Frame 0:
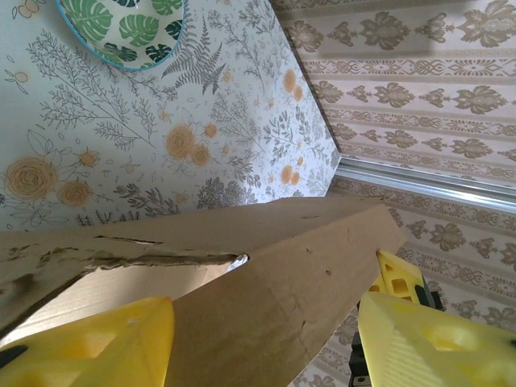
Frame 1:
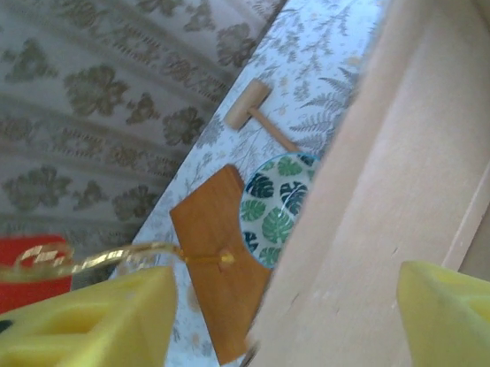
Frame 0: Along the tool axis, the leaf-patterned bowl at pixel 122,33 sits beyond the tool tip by 27.7 centimetres.
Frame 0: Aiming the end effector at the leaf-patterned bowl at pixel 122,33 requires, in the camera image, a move up.
